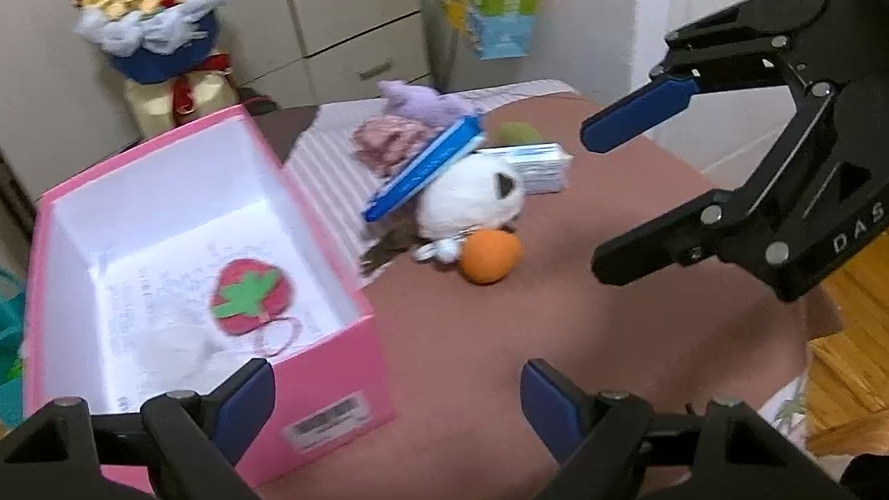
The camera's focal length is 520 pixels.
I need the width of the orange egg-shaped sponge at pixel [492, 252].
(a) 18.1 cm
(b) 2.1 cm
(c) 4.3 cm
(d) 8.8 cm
c
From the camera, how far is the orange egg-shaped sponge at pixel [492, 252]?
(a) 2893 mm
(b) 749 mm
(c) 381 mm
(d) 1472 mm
c
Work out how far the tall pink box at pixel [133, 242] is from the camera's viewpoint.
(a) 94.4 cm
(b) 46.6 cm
b
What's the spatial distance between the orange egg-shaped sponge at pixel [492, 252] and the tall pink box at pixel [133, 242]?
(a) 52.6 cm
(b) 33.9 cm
b
